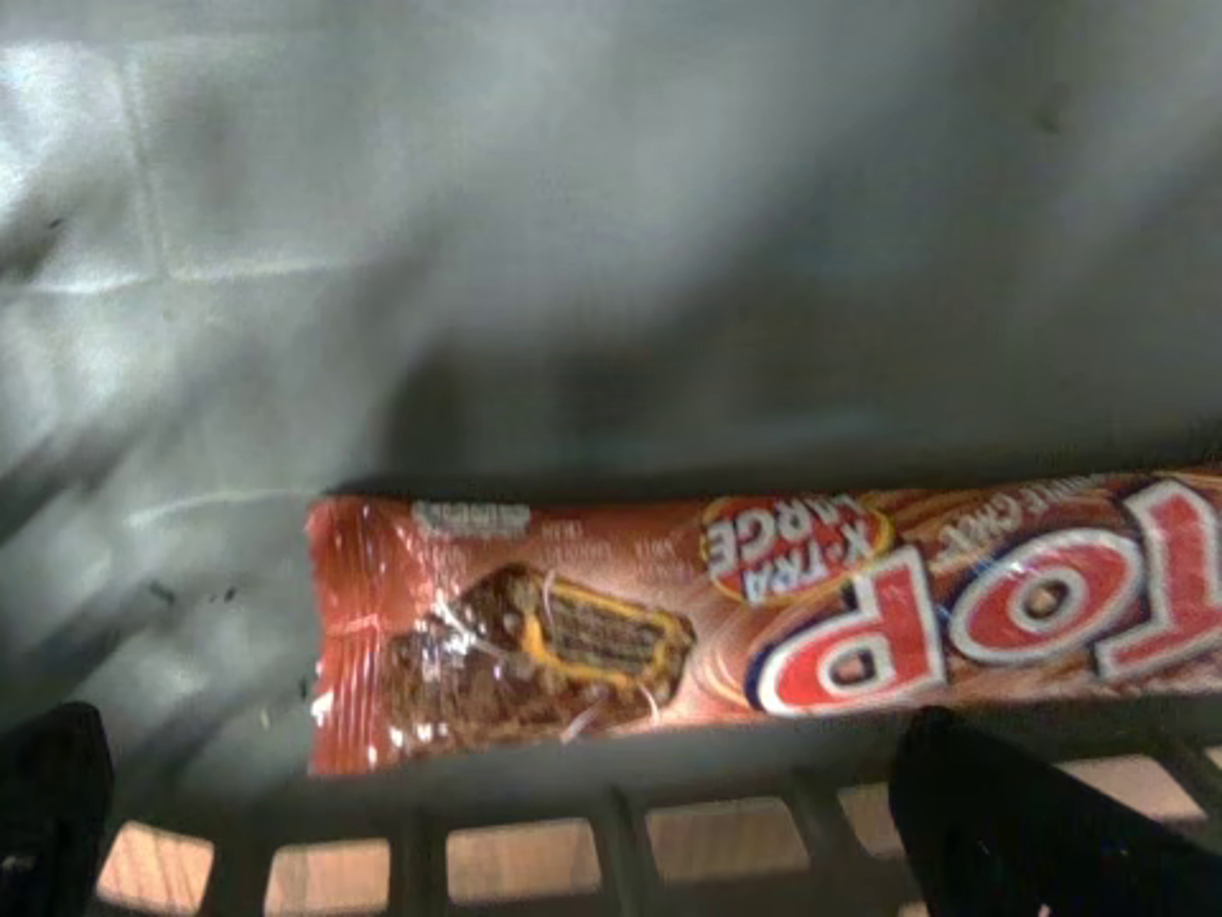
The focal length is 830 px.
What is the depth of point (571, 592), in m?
0.134
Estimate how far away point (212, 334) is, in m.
0.129
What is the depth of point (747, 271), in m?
0.131
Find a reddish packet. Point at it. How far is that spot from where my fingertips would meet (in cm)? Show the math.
Where the fingertips would meet: pixel (486, 751), depth: about 9.5 cm
Reddish packet: pixel (535, 622), depth: about 13.5 cm
Forward = object depth - fingertip depth = 13.5 - 9.5 = 4.0 cm
Right of the fingertips: about 0.8 cm
Down from the fingertips: about -0.7 cm
Total distance = sqrt(forward^2 + right^2 + down^2) = sqrt(4.0^2 + 0.8^2 + (-0.7)^2) = 4.1 cm
